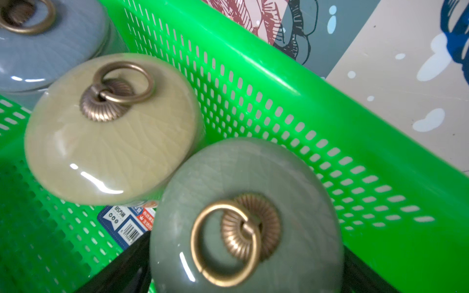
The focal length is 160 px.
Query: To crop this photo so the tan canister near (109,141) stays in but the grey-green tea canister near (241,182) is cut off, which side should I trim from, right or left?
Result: right
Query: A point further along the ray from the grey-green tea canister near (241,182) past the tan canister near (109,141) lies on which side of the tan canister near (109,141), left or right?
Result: left
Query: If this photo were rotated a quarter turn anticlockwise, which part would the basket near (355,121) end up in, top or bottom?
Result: top
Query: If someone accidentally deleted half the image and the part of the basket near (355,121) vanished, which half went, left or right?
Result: right
